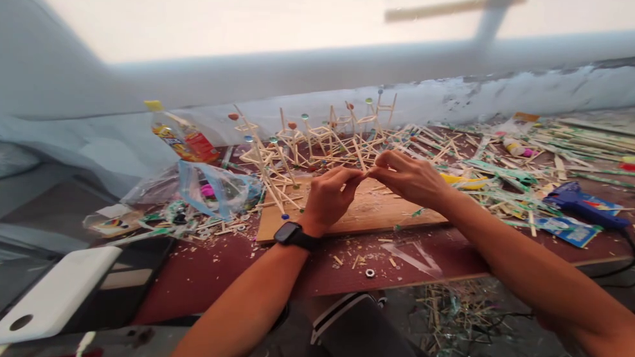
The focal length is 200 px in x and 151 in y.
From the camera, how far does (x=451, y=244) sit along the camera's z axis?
0.292m

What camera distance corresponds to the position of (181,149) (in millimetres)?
641

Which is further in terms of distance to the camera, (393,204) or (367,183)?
(367,183)

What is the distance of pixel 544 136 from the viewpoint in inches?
20.06

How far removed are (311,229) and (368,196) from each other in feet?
0.535

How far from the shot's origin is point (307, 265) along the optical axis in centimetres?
30.9

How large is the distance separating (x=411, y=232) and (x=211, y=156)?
1.992 feet

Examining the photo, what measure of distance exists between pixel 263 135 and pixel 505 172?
710 millimetres

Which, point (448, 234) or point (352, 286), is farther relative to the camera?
point (448, 234)

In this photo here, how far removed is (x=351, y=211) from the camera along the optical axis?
0.369 meters

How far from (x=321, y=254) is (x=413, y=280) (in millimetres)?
148

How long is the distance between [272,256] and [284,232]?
4.6 centimetres

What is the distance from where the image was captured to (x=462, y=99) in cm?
66.0

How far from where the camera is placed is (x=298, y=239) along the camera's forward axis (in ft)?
0.913

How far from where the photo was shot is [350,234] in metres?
0.343

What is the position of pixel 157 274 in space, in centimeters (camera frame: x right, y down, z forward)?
(-25.5, 20.8, 35.2)

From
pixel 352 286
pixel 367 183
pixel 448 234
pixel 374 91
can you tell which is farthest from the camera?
pixel 374 91

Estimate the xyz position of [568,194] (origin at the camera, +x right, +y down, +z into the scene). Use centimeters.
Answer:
(48.2, 3.8, 31.9)

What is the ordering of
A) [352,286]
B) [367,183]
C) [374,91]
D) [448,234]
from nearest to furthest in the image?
[352,286] → [448,234] → [367,183] → [374,91]

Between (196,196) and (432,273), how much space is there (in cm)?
47.4

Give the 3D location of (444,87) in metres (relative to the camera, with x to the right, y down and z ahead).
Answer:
(0.406, -0.381, 0.635)

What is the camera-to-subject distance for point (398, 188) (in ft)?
0.917

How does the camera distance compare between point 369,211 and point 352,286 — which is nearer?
point 352,286
